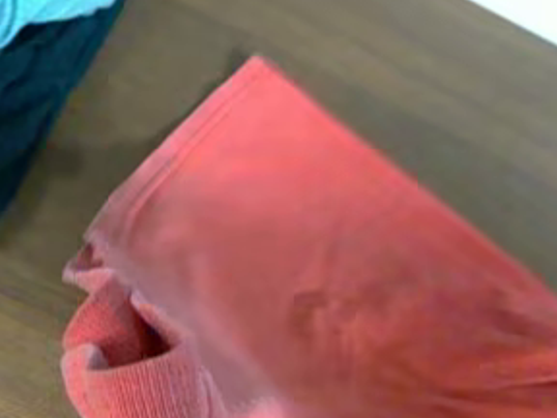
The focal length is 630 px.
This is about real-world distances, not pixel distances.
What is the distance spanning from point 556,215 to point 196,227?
0.303 m

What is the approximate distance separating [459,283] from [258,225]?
0.514 ft

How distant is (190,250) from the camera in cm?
41.4

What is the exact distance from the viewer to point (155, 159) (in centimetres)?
42.9

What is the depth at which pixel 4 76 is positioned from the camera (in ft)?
1.137

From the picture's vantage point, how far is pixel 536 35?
2.049ft

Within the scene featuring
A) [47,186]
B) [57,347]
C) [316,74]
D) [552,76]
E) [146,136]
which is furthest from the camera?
[552,76]

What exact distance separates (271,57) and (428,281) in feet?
0.677

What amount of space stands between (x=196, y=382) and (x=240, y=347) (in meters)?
0.325

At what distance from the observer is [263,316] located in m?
0.417

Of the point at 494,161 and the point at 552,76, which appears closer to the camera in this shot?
the point at 494,161

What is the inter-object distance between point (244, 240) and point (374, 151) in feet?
0.441

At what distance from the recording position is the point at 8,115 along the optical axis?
36.4 cm

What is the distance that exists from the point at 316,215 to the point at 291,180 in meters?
0.031

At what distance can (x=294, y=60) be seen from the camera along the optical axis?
0.510m

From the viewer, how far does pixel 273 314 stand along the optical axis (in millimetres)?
420

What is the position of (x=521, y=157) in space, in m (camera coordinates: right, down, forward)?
(0.195, -0.041, 0.559)

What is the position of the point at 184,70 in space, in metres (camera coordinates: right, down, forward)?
(-0.071, -0.102, 0.468)

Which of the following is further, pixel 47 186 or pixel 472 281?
pixel 472 281

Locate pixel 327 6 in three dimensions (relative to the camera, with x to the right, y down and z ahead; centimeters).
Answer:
(3.8, -16.6, 54.5)

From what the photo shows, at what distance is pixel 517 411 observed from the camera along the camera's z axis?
46.0 cm

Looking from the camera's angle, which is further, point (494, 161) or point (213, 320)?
point (494, 161)

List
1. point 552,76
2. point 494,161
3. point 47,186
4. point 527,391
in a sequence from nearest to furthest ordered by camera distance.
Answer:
point 47,186, point 527,391, point 494,161, point 552,76
